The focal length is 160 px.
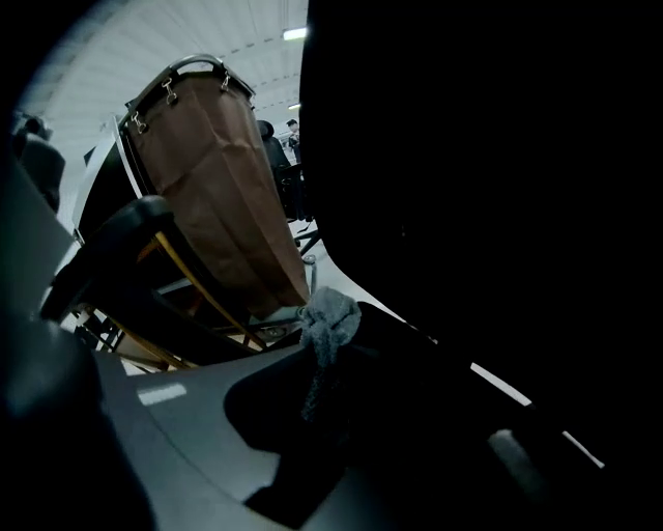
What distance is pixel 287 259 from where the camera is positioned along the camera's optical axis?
57.3cm

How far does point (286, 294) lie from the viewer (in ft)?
2.035

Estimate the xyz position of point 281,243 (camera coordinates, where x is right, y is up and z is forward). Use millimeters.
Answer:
(-185, 81, 546)

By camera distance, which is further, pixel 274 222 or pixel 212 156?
pixel 274 222

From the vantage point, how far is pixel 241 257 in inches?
19.33

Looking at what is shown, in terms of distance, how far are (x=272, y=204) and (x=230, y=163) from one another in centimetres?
21.9

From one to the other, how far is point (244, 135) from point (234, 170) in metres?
0.152

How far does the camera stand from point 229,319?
0.506 m

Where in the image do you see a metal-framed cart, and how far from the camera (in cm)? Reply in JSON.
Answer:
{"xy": [222, 176], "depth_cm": 32.3}

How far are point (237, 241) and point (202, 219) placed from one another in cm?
12.7

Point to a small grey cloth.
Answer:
[330, 322]

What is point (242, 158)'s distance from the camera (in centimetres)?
36.0

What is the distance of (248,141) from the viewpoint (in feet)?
1.232

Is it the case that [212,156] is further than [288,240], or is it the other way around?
[288,240]

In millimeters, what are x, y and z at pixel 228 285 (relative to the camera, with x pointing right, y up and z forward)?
(-378, -73, 506)

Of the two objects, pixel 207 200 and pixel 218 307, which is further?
pixel 218 307

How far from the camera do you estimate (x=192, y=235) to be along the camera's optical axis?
1.229ft

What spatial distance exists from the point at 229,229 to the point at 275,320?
42.7 cm

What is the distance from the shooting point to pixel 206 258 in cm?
42.5
